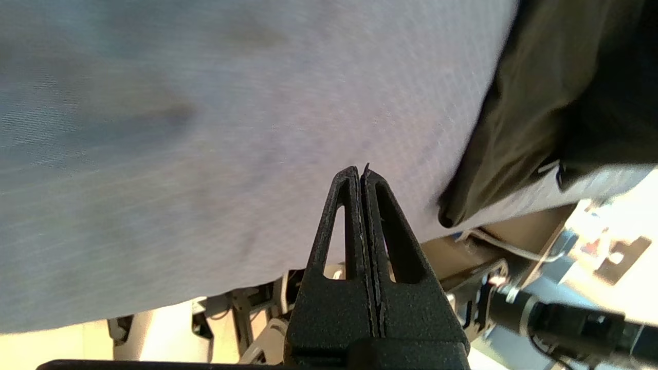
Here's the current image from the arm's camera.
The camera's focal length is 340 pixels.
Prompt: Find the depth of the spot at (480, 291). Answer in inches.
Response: I'd estimate 23.2 in.

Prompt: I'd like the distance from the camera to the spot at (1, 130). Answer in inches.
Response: 3.8 in.

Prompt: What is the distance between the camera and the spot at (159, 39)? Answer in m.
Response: Roughly 0.101 m from the viewpoint.

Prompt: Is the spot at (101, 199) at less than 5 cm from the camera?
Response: no

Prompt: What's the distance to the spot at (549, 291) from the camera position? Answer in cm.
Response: 111.8 cm or so.

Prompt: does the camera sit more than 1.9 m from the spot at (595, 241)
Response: no

